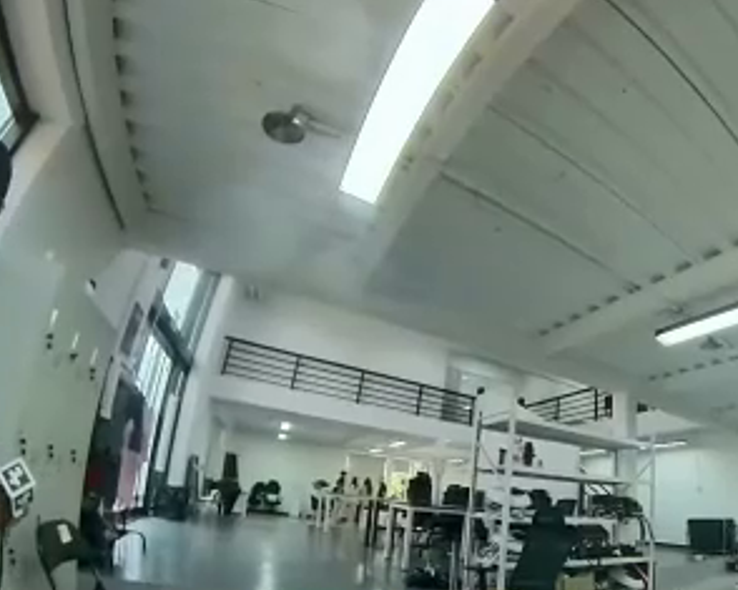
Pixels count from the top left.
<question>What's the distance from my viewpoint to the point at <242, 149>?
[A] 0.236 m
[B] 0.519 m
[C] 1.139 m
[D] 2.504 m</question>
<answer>D</answer>
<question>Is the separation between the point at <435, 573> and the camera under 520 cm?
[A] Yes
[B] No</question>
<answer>A</answer>
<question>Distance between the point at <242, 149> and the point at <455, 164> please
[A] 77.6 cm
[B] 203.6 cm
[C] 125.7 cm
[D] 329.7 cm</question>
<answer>C</answer>
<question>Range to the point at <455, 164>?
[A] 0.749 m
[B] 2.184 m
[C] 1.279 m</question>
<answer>B</answer>
